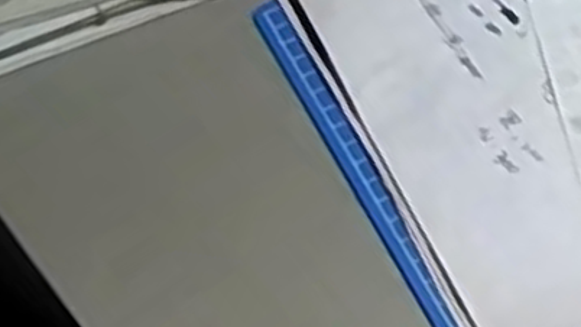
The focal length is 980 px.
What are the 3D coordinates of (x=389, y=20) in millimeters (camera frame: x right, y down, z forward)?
(43, -62, 428)

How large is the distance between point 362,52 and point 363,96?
0.02 m

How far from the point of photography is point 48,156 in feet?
1.35

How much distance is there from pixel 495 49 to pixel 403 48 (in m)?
0.04

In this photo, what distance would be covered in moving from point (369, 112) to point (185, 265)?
97mm

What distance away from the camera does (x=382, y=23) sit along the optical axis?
0.43 m

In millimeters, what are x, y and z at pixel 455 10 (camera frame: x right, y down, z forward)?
(73, -68, 431)

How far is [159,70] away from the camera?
1.415 feet

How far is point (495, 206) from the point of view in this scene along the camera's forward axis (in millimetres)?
382

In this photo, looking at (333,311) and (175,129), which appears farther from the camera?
(175,129)

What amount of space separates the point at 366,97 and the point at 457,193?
5.9cm

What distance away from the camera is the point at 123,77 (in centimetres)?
42.9

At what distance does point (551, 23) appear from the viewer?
42.5 cm

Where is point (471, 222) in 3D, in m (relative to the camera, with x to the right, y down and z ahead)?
(0.070, 0.023, 0.380)

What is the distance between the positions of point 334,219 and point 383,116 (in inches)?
2.02

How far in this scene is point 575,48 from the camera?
41.7 cm

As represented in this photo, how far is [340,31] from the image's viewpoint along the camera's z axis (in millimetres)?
429

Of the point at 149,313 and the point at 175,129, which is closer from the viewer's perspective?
the point at 149,313

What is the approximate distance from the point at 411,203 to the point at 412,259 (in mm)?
24

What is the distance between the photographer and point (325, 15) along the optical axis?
433 millimetres

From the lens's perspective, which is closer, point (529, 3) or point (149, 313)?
point (149, 313)
